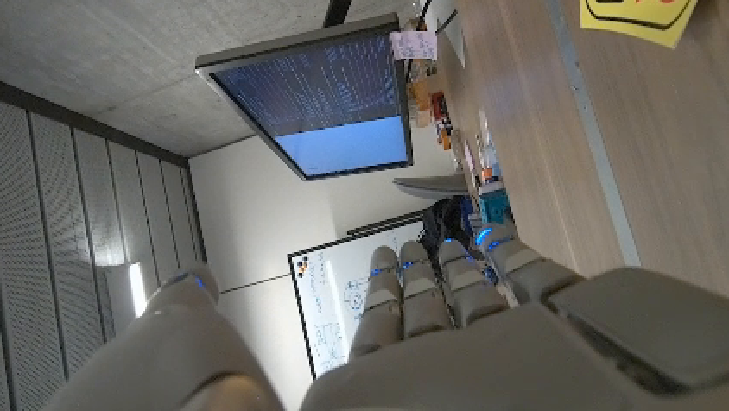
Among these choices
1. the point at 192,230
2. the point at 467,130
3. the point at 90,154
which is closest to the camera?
the point at 467,130

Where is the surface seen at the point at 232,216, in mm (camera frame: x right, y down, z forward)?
(-874, 74, 2476)

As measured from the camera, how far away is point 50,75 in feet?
4.983

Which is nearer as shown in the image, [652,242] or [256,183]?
[652,242]

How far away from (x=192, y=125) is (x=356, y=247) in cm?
115.8

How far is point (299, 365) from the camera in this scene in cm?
224.7

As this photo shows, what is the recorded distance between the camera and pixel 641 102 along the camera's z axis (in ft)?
0.693

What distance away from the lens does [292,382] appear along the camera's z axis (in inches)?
88.18

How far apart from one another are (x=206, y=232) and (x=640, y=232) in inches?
101.13

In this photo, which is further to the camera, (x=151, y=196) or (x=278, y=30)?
(x=151, y=196)

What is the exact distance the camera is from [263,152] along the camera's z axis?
8.221 ft

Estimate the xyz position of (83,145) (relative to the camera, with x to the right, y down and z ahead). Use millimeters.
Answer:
(-1338, -257, 1779)

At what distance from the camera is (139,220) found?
78.22 inches

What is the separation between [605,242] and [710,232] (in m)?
0.106

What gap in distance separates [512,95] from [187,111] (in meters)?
2.016

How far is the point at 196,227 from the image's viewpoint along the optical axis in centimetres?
245.5

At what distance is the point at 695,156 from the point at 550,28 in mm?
152

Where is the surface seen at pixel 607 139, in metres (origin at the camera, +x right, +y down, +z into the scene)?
(0.151, -0.037, 0.252)

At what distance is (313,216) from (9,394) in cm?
156.2

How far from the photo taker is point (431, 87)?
1555mm

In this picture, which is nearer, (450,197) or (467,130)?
(467,130)

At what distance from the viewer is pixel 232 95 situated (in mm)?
802

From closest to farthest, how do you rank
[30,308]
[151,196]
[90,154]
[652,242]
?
[652,242] < [30,308] < [90,154] < [151,196]
